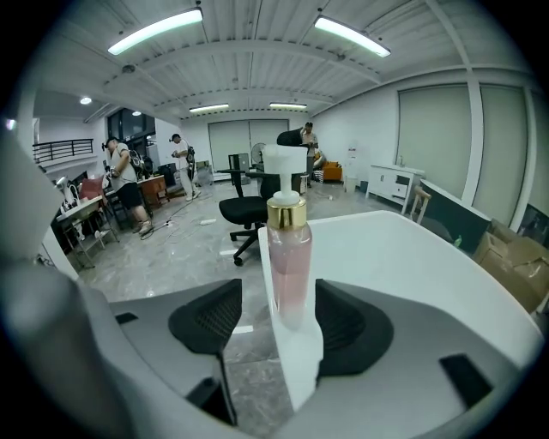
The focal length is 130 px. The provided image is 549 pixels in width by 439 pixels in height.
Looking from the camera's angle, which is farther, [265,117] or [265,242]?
[265,117]

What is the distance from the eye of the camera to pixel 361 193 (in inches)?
115.90

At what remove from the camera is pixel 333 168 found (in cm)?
391.1

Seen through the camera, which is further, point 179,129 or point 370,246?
point 179,129

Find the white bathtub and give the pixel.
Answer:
(296, 378)

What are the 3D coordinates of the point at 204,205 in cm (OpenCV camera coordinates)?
(-152.9, -30.2, 254.2)

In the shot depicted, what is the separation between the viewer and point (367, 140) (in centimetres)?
268.0

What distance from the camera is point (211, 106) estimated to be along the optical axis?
9.703 ft

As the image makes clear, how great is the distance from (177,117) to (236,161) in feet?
10.666

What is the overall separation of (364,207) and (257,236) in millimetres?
2022

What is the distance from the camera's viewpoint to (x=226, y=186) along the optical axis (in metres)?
4.257

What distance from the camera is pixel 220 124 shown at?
14.475ft

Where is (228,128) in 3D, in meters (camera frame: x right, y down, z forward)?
(-1.994, -3.796, 4.563)

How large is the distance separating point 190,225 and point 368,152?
427.2 cm

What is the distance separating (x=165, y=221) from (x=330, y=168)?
4579 mm

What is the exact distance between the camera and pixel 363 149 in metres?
2.895

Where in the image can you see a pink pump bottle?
[286,256]

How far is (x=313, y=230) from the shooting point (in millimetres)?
480

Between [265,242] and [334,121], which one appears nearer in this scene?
[265,242]
